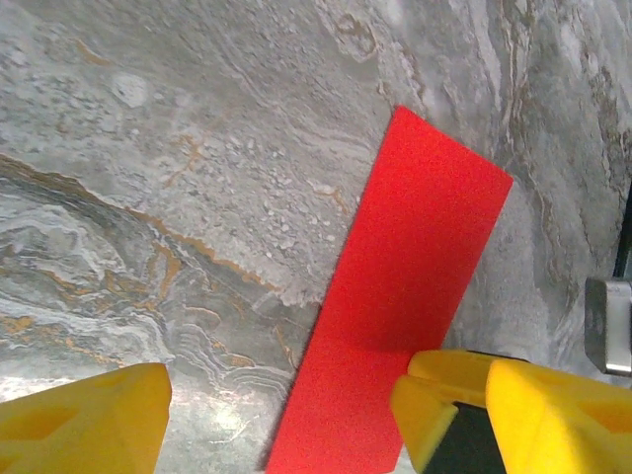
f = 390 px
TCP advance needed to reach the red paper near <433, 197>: 5.1 in
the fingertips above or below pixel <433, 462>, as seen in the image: above
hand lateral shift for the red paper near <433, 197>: right: 2.3 in
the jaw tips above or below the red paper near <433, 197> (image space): below
